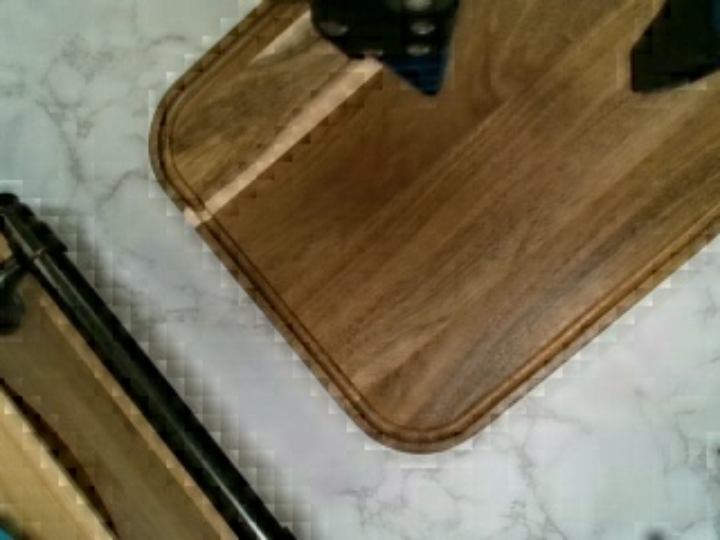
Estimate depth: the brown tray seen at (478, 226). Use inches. 17.5 inches
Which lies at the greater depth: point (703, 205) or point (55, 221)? point (55, 221)
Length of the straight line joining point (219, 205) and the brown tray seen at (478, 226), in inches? 6.8 inches
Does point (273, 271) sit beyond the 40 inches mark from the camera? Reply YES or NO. NO
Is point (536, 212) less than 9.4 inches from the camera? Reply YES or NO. NO
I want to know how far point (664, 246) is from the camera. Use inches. 16.9 inches
